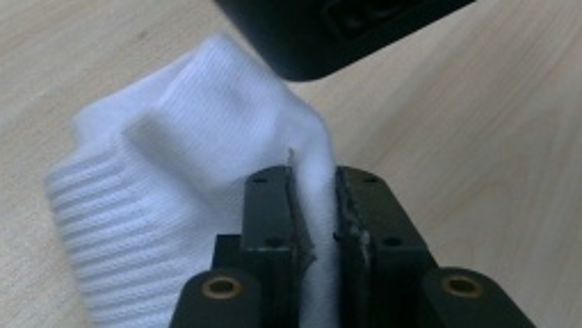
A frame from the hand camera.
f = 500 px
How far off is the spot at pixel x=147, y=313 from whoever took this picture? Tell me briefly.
9.3 centimetres.

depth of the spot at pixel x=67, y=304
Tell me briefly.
Its depth is about 12.6 centimetres.

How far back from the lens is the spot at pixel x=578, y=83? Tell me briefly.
Approximately 21.4 centimetres.

